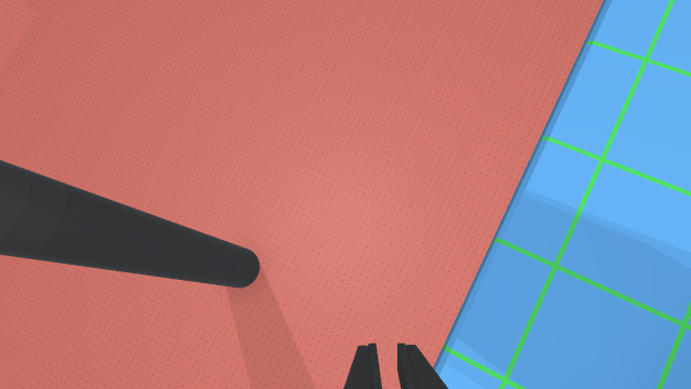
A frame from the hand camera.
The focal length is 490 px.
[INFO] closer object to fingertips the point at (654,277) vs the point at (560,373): The point at (560,373)
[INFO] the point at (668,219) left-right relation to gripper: Right
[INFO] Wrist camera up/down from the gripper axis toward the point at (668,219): Up
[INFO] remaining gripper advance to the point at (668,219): 63 mm
